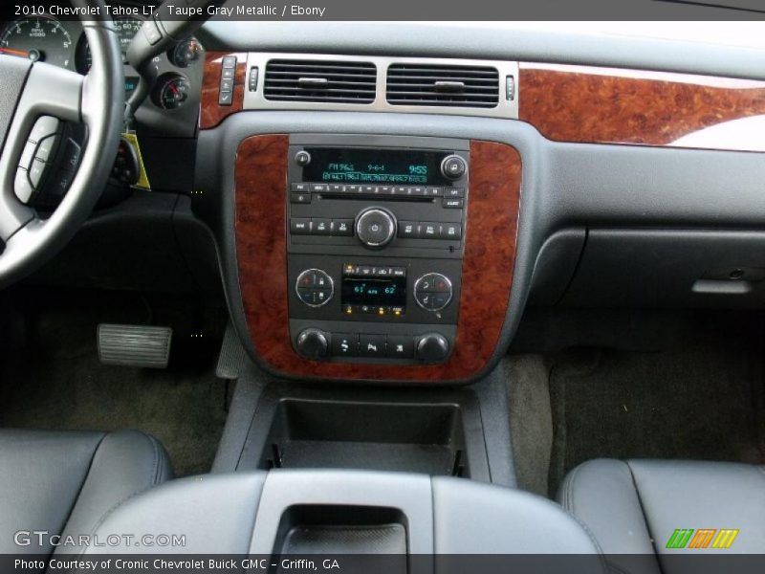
width of the wood grain trim panel at (476, 263) (inches) = 11.7
the radio display screen at (374, 166) tip-to-tip length (inches) = 5.5
the cd slot len (inches) = 4.8
